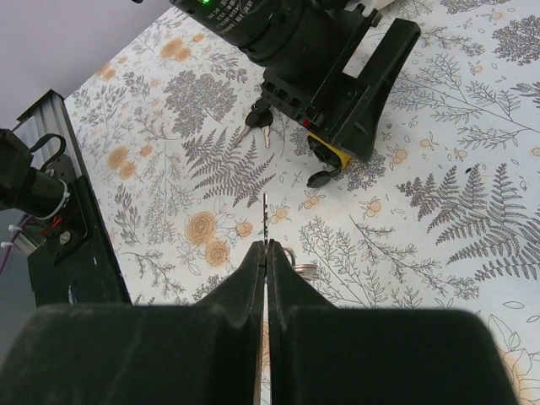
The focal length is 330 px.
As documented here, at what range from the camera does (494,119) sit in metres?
0.30

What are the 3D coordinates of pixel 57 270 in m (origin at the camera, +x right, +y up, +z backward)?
(-0.290, -0.088, -0.448)

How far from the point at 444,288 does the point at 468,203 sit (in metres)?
0.08

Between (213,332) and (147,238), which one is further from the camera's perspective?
(147,238)

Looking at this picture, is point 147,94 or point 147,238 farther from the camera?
point 147,94

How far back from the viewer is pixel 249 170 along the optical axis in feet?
1.27

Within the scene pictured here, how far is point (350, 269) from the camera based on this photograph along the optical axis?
0.969 ft

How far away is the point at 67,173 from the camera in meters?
0.52

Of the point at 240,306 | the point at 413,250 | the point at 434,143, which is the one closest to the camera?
the point at 240,306

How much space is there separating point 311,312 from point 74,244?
1.626 feet

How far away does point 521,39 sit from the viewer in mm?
323

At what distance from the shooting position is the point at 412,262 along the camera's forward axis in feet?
0.91

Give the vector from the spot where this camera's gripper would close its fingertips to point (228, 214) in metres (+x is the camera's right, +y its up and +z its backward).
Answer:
(-0.046, 0.010, -0.224)

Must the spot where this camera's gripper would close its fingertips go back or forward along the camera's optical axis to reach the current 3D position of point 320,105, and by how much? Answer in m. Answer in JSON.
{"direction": "forward", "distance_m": 0.101}

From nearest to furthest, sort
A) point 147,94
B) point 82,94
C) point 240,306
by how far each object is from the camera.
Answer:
1. point 240,306
2. point 147,94
3. point 82,94

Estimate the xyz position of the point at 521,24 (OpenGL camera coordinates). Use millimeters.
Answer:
(253, 183, -330)

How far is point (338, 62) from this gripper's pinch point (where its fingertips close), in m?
0.16

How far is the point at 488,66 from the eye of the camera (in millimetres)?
325

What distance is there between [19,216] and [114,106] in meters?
0.24

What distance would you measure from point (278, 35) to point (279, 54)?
1.3 cm

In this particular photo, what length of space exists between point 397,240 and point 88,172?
45.9 cm

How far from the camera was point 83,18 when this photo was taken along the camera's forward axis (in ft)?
2.02

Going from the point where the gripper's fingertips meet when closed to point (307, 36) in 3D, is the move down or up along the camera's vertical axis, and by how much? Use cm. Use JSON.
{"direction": "up", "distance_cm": 13.4}

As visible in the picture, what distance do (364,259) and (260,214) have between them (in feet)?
0.39

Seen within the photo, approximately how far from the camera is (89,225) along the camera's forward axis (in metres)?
0.46

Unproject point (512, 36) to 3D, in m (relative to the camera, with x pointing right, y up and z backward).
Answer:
(0.242, 0.169, -0.328)

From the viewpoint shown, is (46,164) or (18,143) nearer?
(18,143)
